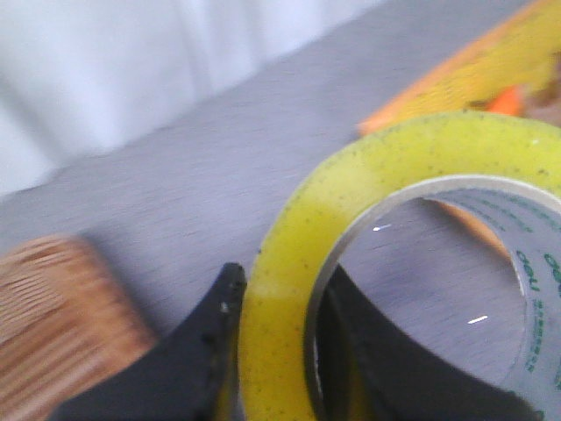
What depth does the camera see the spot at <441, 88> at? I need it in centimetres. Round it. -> roughly 39 centimetres
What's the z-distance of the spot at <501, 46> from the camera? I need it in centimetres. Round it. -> roughly 41 centimetres
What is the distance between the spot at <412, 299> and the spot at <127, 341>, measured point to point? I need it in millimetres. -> roughly 226 millimetres
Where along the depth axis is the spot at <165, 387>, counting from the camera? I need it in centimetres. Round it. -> roughly 6 centimetres
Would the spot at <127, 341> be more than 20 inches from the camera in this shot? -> no
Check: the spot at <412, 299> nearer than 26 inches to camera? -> yes
